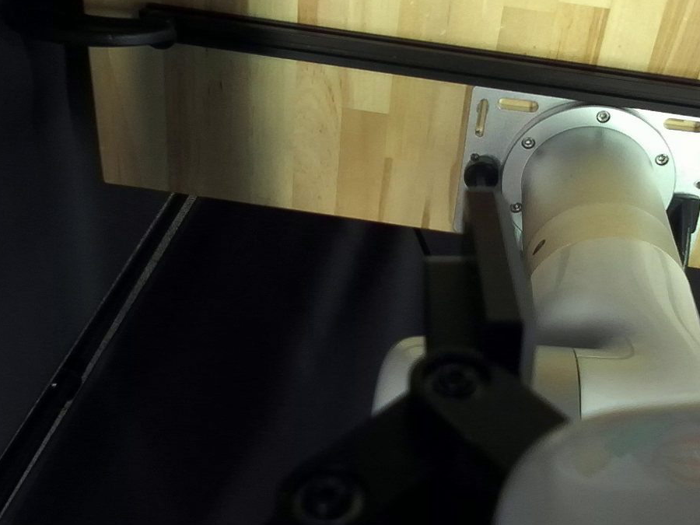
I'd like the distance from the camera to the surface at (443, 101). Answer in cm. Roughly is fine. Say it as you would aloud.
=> sixty centimetres
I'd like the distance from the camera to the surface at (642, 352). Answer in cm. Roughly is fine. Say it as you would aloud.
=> thirty-seven centimetres
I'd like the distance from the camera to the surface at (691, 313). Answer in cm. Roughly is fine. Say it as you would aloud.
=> forty centimetres
